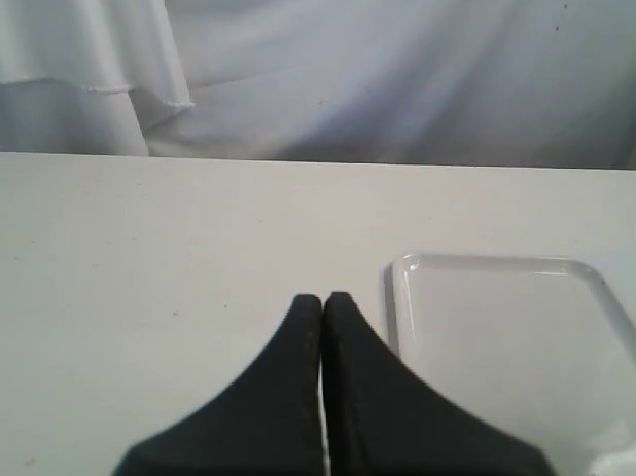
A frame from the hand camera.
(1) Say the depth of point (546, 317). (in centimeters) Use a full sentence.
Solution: From where the picture was taken, point (546, 317) is about 44.0 cm away.
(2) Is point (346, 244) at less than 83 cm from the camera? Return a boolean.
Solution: true
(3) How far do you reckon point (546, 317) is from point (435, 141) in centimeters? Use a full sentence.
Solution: The real-world distance between point (546, 317) and point (435, 141) is approximately 46.6 cm.
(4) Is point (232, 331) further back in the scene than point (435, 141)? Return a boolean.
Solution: false
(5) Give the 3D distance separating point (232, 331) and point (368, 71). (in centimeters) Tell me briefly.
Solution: Straight-line distance, point (232, 331) to point (368, 71): 50.1 cm.
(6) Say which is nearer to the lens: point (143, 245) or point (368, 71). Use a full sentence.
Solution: The nearer to the camera, of point (143, 245) and point (368, 71), is point (143, 245).
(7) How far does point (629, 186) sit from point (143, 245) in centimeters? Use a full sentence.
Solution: The straight-line distance between point (143, 245) and point (629, 186) is 58.5 cm.
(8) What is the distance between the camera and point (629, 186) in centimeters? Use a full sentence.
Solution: The z-distance from the camera to point (629, 186) is 63.8 cm.
